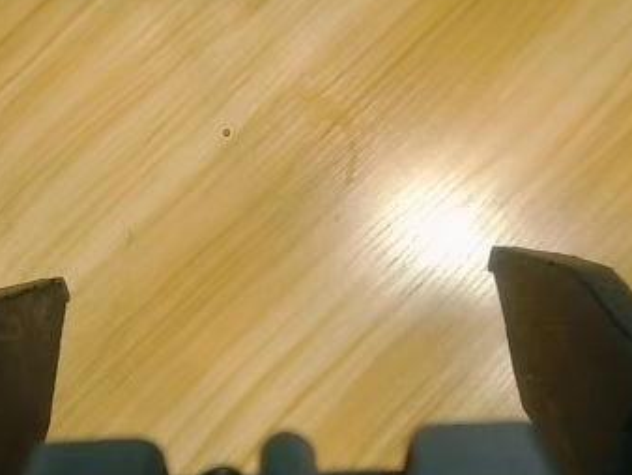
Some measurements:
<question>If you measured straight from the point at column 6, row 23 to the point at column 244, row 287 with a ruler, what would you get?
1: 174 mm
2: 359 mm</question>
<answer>1</answer>
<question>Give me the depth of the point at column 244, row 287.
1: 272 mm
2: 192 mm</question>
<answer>1</answer>
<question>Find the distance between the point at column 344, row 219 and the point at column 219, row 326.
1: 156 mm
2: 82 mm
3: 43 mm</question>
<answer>2</answer>
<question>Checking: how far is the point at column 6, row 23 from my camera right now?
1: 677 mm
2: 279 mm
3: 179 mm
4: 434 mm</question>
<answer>2</answer>
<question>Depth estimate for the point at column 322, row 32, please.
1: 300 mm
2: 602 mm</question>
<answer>1</answer>
